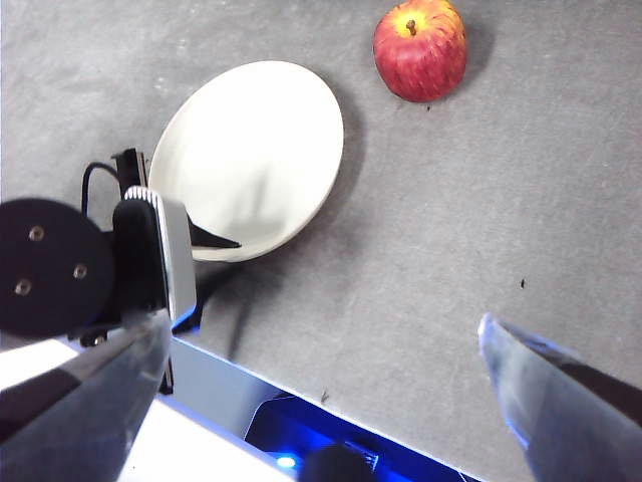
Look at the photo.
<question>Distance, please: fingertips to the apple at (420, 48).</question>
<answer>263 mm</answer>
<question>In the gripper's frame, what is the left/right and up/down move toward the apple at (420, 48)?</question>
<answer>right: 67 mm, up: 82 mm</answer>
